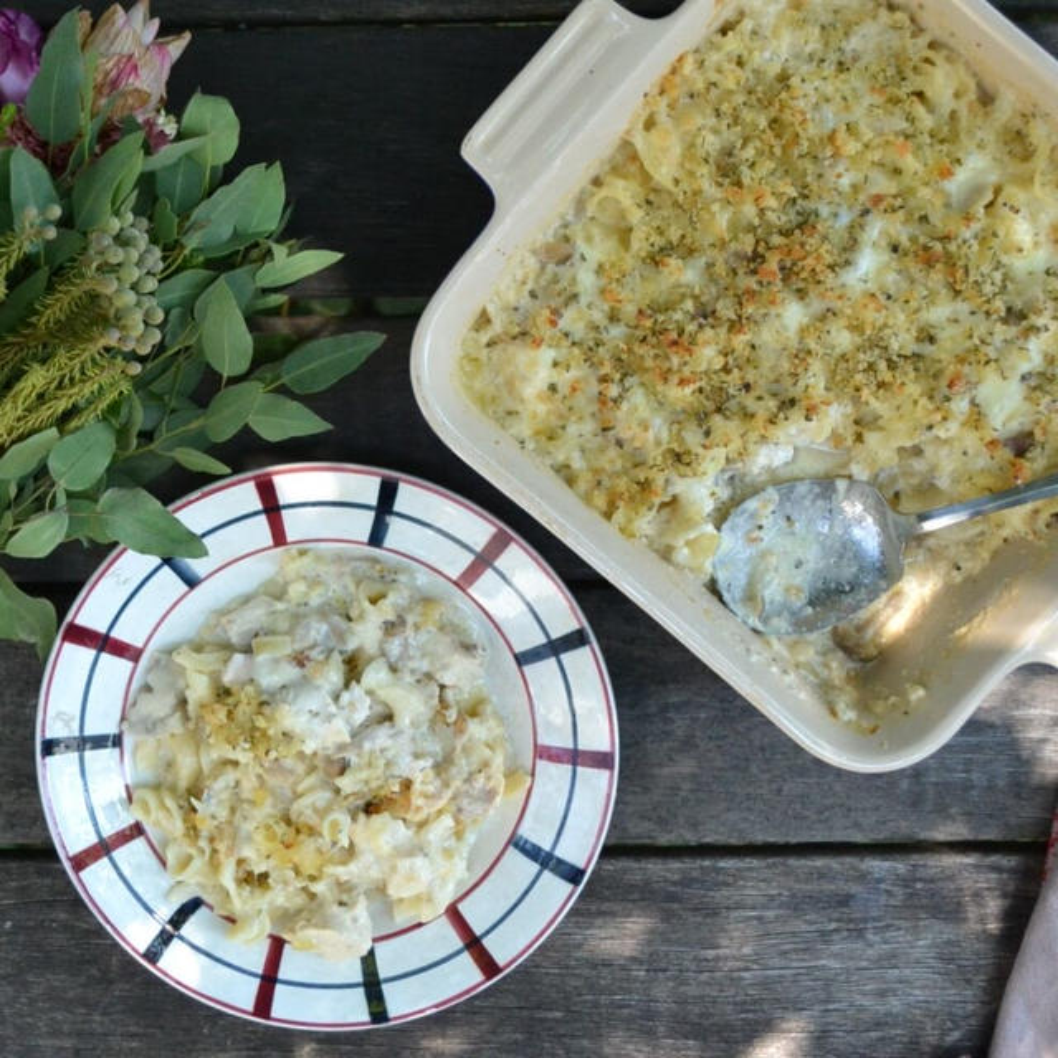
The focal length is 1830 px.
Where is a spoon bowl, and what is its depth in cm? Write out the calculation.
Pixel: (809, 554)
Endpoints: (716, 584), (913, 521)
Span in the image = √((913 - 716)² + (584 - 521)²) = 207 px
Physical span ≈ 8.1 cm
Distance = focal length × physical span / span in the image = 1830 × 8.1 / 207 = 71.6 cm
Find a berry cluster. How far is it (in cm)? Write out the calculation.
Pixel: (128, 281)
Endpoints: (116, 217), (141, 356)
Span in the image = √((141 - 116)² + (356 - 217)²) = 141 px
Physical span ≈ 4.7 cm
Distance = focal length × physical span / span in the image = 1830 × 4.7 / 141 = 61.0 cm
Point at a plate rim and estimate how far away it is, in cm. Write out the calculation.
Pixel: (440, 574)
Endpoints: (38, 787), (614, 698)
Span in the image = √((614 - 38)² + (787 - 698)²) = 583 px
Physical span ≈ 23.8 cm
Distance = focal length × physical span / span in the image = 1830 × 23.8 / 583 = 74.7 cm
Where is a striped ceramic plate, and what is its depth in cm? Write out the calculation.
Pixel: (519, 676)
Endpoints: (38, 716), (614, 776)
Span in the image = √((614 - 38)² + (776 - 716)²) = 579 px
Physical span ≈ 24.0 cm
Distance = focal length × physical span / span in the image = 1830 × 24.0 / 579 = 75.9 cm
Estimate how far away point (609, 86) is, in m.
0.674
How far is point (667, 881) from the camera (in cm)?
79.3
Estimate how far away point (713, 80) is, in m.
0.693
